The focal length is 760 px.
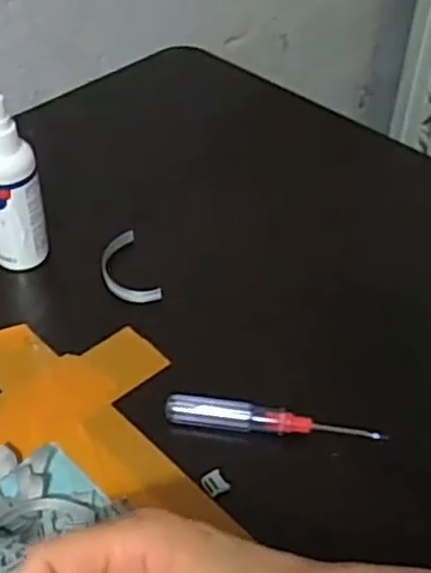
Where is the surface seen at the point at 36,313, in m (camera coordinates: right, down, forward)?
(-0.134, 0.020, 0.556)

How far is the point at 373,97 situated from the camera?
1.125 metres

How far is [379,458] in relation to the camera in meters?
0.427

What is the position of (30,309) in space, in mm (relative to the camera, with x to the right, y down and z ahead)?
(-138, 17, 554)

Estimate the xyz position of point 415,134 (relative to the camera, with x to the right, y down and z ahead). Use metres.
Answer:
(0.253, -0.195, 1.009)

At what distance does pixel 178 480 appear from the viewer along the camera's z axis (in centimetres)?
42.1

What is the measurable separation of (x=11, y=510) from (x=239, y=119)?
398 mm

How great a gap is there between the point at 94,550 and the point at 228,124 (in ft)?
1.492

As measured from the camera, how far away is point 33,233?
1.694 feet

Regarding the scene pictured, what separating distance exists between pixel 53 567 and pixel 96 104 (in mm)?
504

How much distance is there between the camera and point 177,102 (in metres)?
0.692

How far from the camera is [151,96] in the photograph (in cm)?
70.2

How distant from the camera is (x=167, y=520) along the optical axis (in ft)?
0.956

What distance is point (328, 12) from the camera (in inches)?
38.27

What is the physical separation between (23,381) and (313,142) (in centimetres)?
34.4

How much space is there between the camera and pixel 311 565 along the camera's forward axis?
0.307 meters
